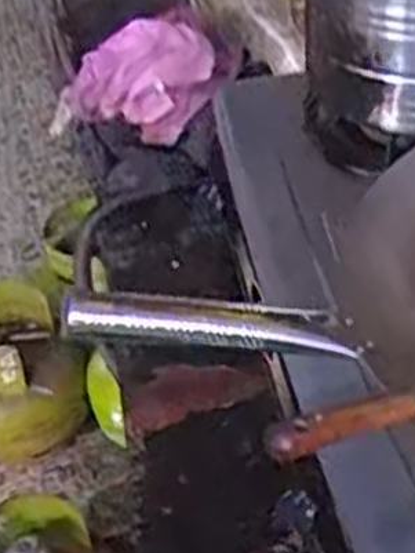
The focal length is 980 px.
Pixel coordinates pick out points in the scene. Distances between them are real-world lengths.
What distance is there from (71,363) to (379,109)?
0.84 metres

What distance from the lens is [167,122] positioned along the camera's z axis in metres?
1.30

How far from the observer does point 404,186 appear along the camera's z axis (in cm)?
84.5

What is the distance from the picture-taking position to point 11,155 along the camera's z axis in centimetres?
270.2

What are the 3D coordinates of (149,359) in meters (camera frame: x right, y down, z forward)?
(-0.063, 0.092, 1.081)

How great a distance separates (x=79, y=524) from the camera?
1.40m

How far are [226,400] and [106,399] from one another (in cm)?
70.8

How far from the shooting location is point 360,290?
0.82 metres

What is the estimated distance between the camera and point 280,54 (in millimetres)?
1394

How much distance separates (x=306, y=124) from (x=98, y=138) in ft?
1.31

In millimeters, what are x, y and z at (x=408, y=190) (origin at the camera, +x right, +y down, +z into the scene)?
(175, -74, 846)

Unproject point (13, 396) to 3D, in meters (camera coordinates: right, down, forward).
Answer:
(-0.334, 0.209, 1.713)

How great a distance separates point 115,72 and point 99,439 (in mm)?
747

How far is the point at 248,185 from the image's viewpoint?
3.526ft

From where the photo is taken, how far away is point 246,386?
1.01 metres

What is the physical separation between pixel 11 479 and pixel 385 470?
1193mm

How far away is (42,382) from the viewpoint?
67.03 inches

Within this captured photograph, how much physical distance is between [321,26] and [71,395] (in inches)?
34.98
